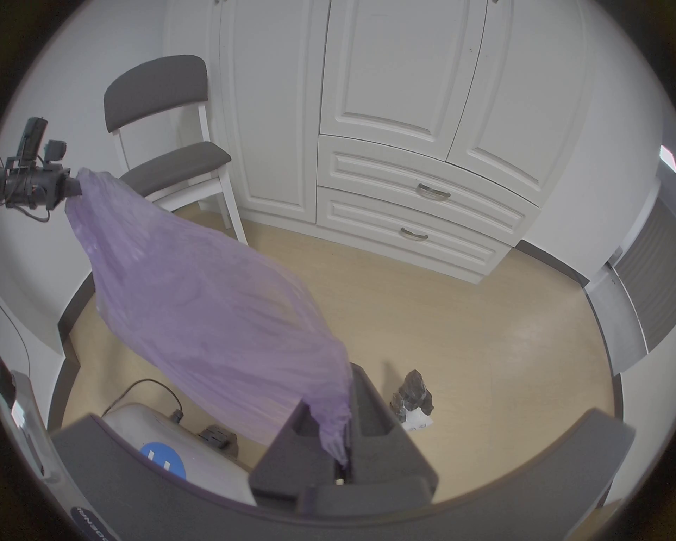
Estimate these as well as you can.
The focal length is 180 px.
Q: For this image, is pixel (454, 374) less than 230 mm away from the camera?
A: No
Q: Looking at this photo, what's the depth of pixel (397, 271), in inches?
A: 29.5 in
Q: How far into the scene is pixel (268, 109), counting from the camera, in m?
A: 0.460 m
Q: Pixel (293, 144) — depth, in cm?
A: 54.1 cm
